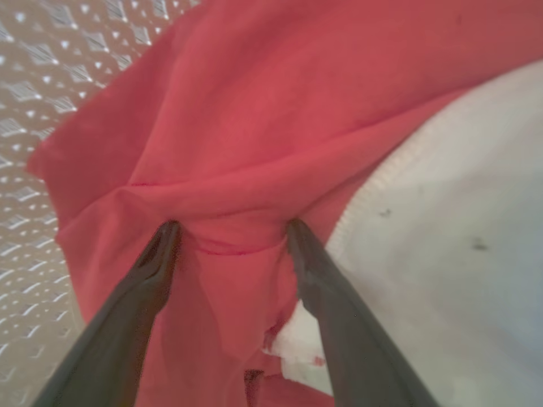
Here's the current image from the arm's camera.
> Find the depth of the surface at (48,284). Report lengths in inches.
about 4.8 in
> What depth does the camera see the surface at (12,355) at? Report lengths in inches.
about 4.6 in
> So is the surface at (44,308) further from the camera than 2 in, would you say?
yes
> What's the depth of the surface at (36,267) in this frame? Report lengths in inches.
about 4.4 in
